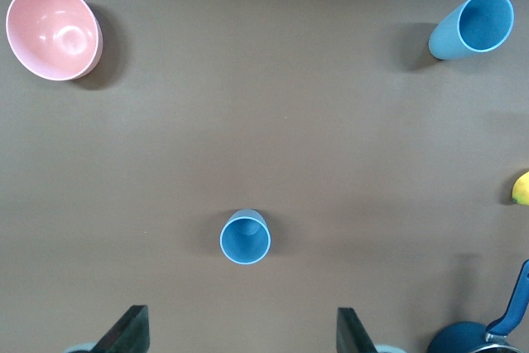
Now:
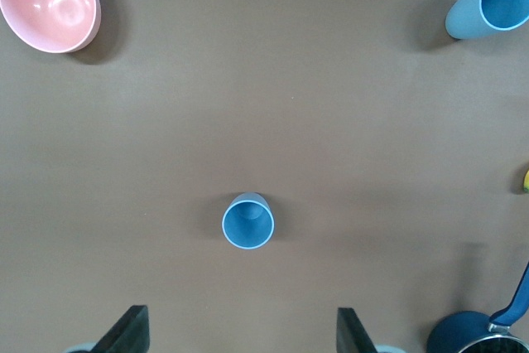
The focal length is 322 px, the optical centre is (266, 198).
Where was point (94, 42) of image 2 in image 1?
[96, 69]
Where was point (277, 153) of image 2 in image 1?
[273, 170]
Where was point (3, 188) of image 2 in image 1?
[7, 210]
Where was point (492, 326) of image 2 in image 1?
[488, 335]
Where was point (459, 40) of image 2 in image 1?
[442, 60]
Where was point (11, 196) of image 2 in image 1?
[14, 217]
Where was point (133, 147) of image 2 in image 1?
[133, 167]
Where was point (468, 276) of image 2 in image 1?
[464, 286]
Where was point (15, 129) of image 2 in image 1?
[19, 153]
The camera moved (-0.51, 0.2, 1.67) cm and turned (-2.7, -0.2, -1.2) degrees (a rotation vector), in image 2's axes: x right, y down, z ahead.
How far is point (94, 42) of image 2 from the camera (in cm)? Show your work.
In image 1: (96, 69)
Lens distortion: small
With the camera's turn undone = (96, 69) rotated by (2.7, 0.2, 1.2) degrees = (97, 48)
Parallax in y = 48 - 42 = 6 px, too small to triangulate
Depth by eye ≈ 51.4 cm
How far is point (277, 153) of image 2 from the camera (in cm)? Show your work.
In image 1: (273, 170)
Lens distortion: small
With the camera's turn undone = (273, 170) rotated by (2.7, 0.2, 1.2) degrees = (275, 155)
Parallax in x = 275 - 277 = -2 px, too small to triangulate
Depth by eye ≈ 56.3 cm
